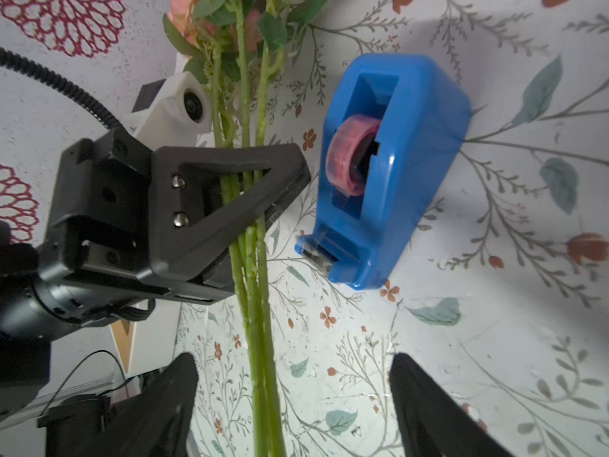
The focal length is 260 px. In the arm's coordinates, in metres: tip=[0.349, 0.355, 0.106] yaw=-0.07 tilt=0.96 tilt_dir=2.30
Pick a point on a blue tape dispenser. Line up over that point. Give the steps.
Blue tape dispenser: pixel (397, 119)
Where the gripper would land: (399, 328)
Offset right in the image ≈ 0.027 m
Offset up in the image ≈ 0.095 m
Image right, in the arm's axes = (cos(yaw), sin(yaw)) = (cos(-0.07), sin(-0.07)) = (0.998, -0.070)
Image up, in the arm's axes = (-sin(yaw), cos(yaw)) = (0.070, 0.998)
Move = offset right × image right + offset up × image up = 0.027 × (0.998, -0.070) + 0.095 × (0.070, 0.998) = (0.034, 0.093) m
Target = tip + move = (0.349, 0.355) + (0.034, 0.093) = (0.383, 0.448) m
Distance to move = √(0.034² + 0.093²) = 0.099 m
Already lined up (within 0.02 m)? 0.099 ≥ 0.02, so no
